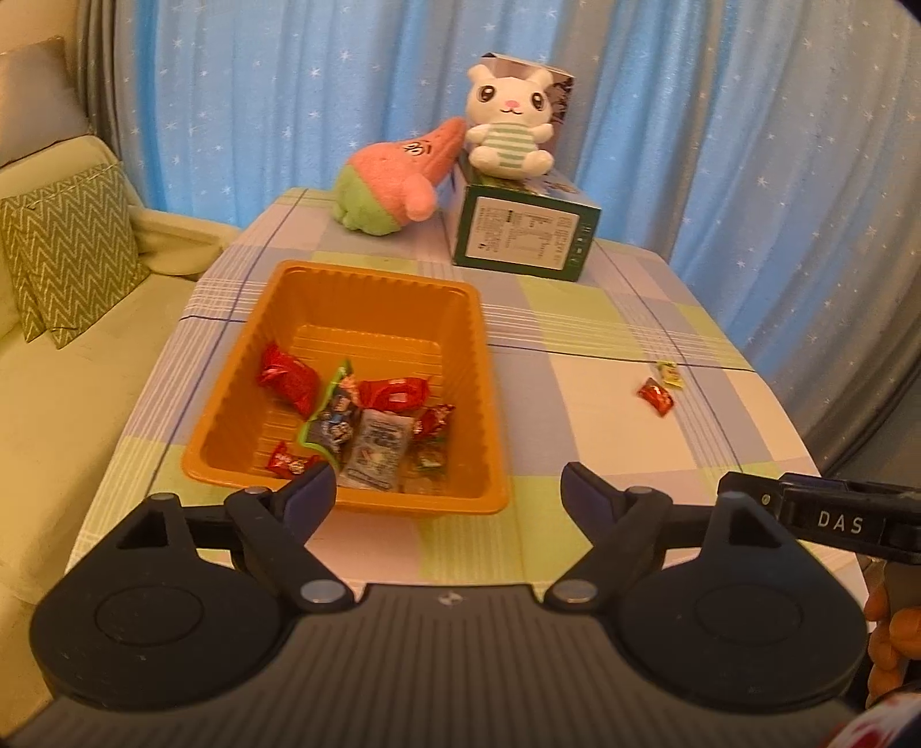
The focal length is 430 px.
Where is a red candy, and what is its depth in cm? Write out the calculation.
Pixel: (286, 375)
Edge pixels: (278, 395), (302, 363)
Apparent size = √((302 - 278)² + (395 - 363)²) = 40 px
Physical size ≈ 3.4 cm
Depth = focal length · physical size / apparent size = 430 · 3.4 / 40 = 36.5 cm
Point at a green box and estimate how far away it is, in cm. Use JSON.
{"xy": [532, 226], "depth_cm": 58.6}
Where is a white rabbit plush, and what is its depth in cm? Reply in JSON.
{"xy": [510, 113], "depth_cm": 52.0}
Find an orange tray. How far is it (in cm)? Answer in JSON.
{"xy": [398, 325], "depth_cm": 46.4}
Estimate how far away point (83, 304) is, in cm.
78.6
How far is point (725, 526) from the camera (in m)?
0.071
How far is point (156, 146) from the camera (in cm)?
96.6
